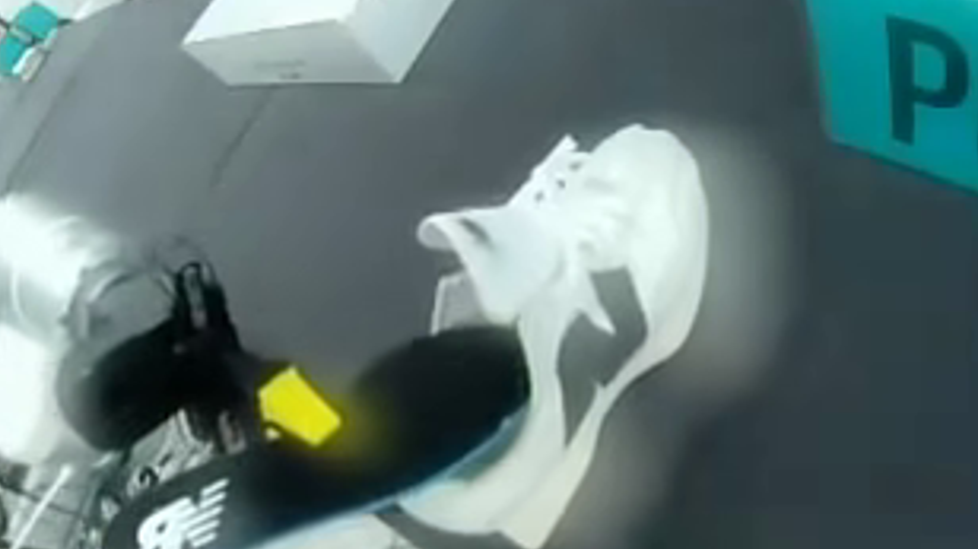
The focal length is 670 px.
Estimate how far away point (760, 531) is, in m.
0.336
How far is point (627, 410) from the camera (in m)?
0.406
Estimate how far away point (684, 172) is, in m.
0.390
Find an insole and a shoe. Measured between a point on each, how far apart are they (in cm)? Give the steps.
Insole: pixel (325, 477), depth ≈ 31.4 cm
Shoe: pixel (576, 325), depth ≈ 36.0 cm
Difference across the image ≈ 14.9 cm
Depth difference = 36.0 - 31.4 = 4.6 cm
Distance = √(difference across the image² + depth difference²) = √(14.9² + 4.6²) = 15.6 cm
